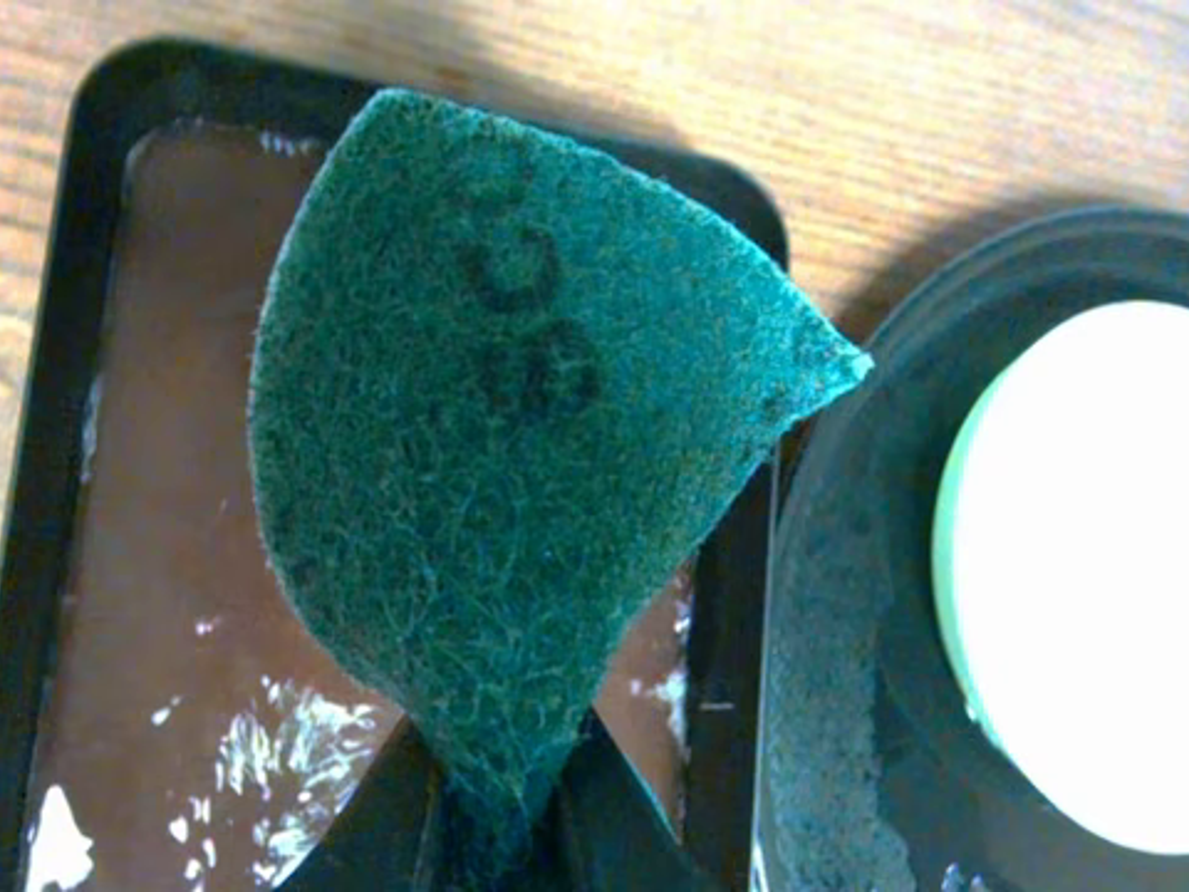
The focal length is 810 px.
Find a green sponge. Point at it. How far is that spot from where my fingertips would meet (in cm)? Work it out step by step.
Where the fingertips would meet: pixel (492, 731), depth: about 9.5 cm
Green sponge: pixel (546, 355), depth: about 8.0 cm
Forward = object depth - fingertip depth = 8.0 - 9.5 = -1.5 cm
Right of the fingertips: about 0.6 cm
Down from the fingertips: about -4.3 cm
Distance = sqrt(forward^2 + right^2 + down^2) = sqrt((-1.5)^2 + 0.6^2 + (-4.3)^2) = 4.6 cm
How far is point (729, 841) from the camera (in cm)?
21.4
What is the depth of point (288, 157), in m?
0.226
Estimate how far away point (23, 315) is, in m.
0.214
